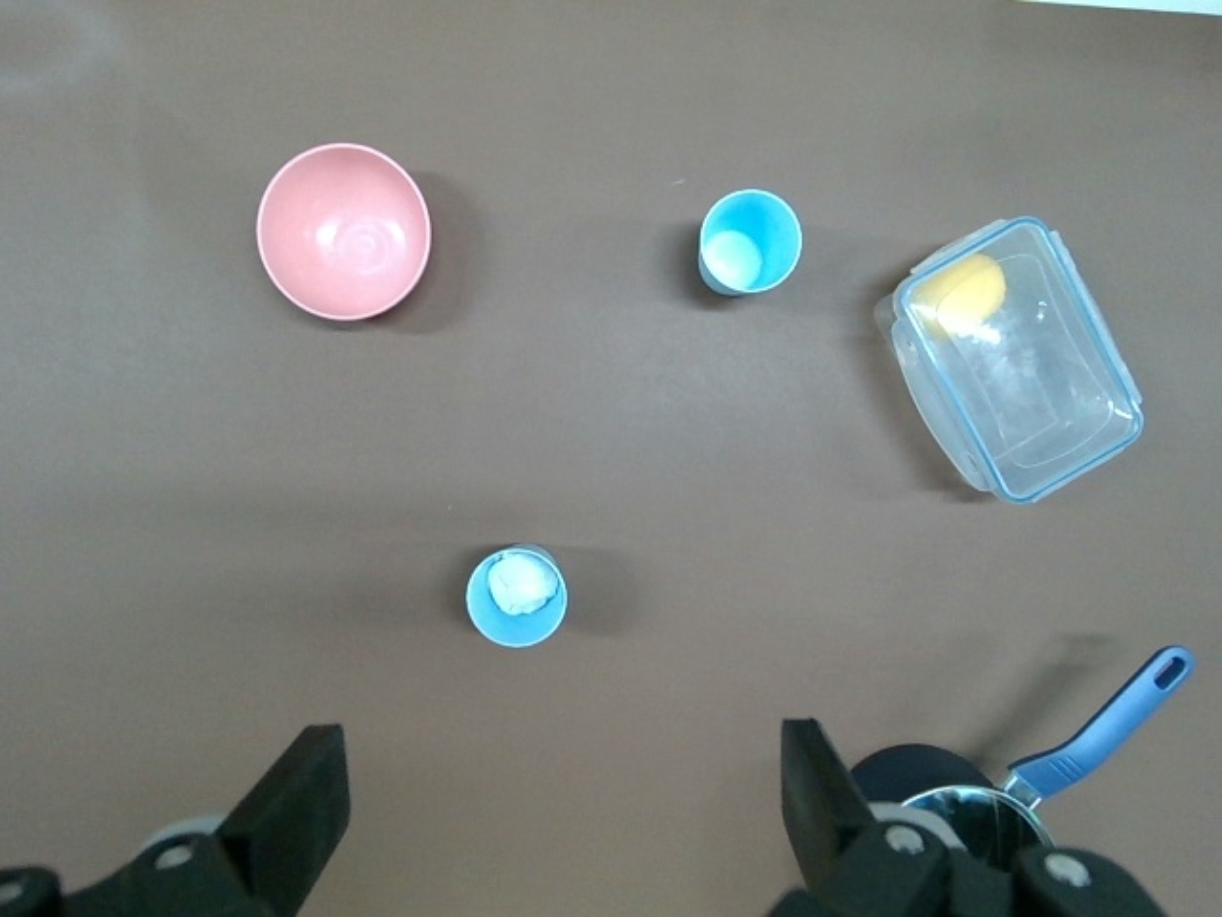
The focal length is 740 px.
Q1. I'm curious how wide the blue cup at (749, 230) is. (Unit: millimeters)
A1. 84 mm.

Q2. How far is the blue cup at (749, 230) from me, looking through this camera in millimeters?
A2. 619 mm.

